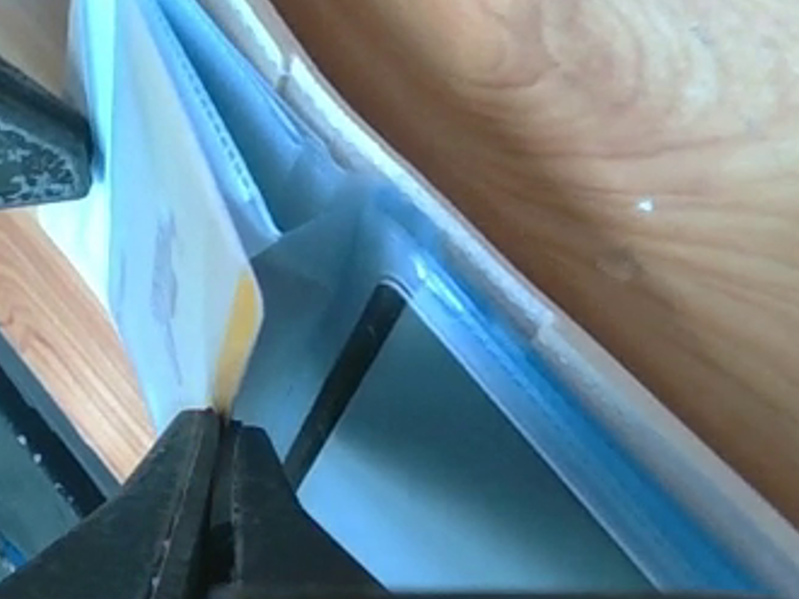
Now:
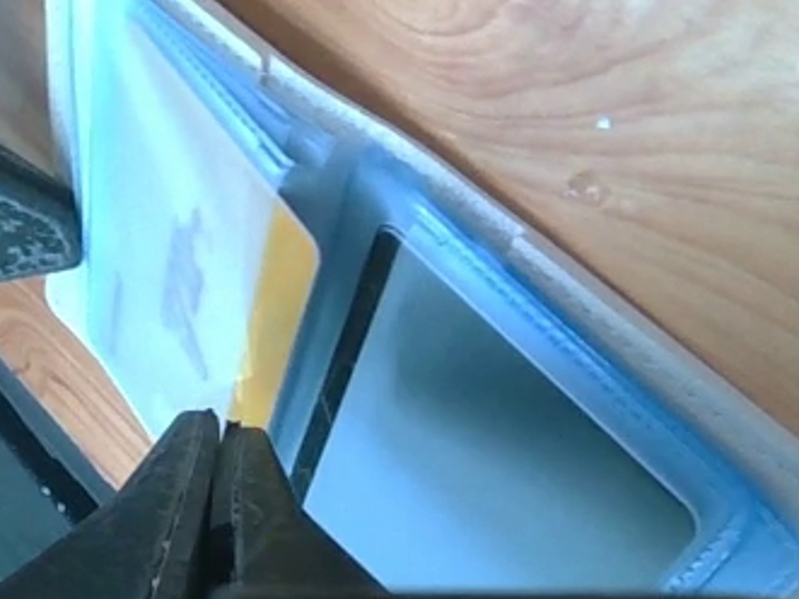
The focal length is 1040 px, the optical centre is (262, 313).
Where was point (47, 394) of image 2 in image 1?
[28, 351]
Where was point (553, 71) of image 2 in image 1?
[598, 144]
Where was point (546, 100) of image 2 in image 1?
[587, 171]
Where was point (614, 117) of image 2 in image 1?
[657, 201]
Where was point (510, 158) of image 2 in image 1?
[542, 219]
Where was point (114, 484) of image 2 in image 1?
[103, 459]
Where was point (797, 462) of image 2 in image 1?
out of view
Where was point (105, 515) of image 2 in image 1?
on the gripper
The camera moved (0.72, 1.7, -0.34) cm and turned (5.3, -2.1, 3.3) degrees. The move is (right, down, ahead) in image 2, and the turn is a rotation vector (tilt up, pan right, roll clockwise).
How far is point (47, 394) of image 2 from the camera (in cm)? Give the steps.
Same point in image 1: (28, 351)
Lens distortion: small
Corrected for the turn = (28, 351) rotated by (-5.3, 2.1, -3.3) degrees = (71, 460)
Parallax in y = 460 - 394 = 66 px
Pixels from centre = 460 - 313 = 147 px
Depth = (focal length · move down - pixels from centre · move ahead) / parallax = (1040 · 1.7 - 147 · (-0.34)) / 66 = (1768 - (-49.98)) / 66 = 1817.98 / 66 = 27.5 cm
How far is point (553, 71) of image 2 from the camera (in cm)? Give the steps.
Same point in image 1: (598, 144)
Lens distortion: small
Corrected for the turn = (598, 144) rotated by (-5.3, 2.1, -3.3) degrees = (629, 220)
Parallax in y = 220 - 71 = 149 px
Pixels from centre = 220 - 313 = -93 px
Depth = (focal length · move down - pixels from centre · move ahead) / parallax = (1040 · 1.7 - (-93) · (-0.34)) / 149 = (1768 - 31.62) / 149 = 1736.38 / 149 = 11.7 cm
